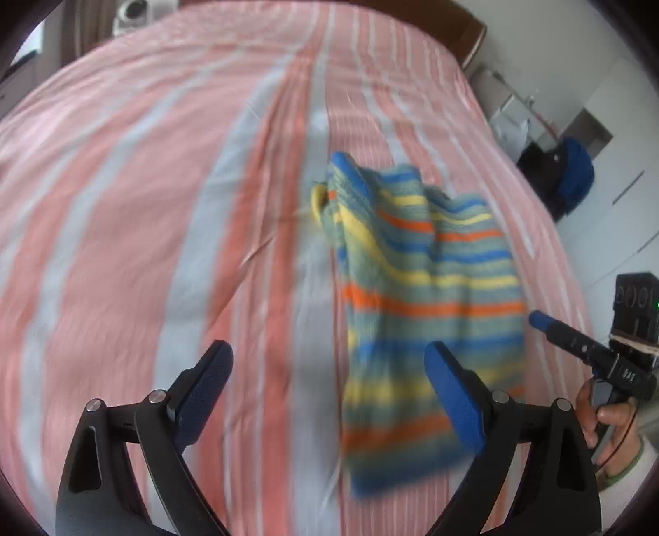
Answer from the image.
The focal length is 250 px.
Could you estimate how far point (424, 460) is from the camera?
a: 3.0 inches
b: 7.1 inches
c: 4.6 inches
c

Estimate how far from the lens point (505, 187) is.
a: 6.4 inches
b: 15.9 inches
c: 10.1 inches
b

Give the 3D distance separating point (505, 187) and point (293, 245).
a: 3.9 inches
b: 18.9 inches
c: 6.6 inches
d: 11.2 inches
b

Point (279, 64) or point (293, 245), farther from camera?
a: point (279, 64)
b: point (293, 245)
a

From where this photo was taken, how far away is point (368, 466)?
a: 4.3 inches
b: 2.7 inches
a

How far does point (130, 311) lie from the point of view of this shot?
a: 10.1 inches
b: 6.6 inches
c: 15.4 inches
d: 4.3 inches
d

Compute the depth of point (412, 439) in camera coordinates.
a: 2.7 inches
b: 4.9 inches
c: 0.8 inches
d: 1.5 inches
b

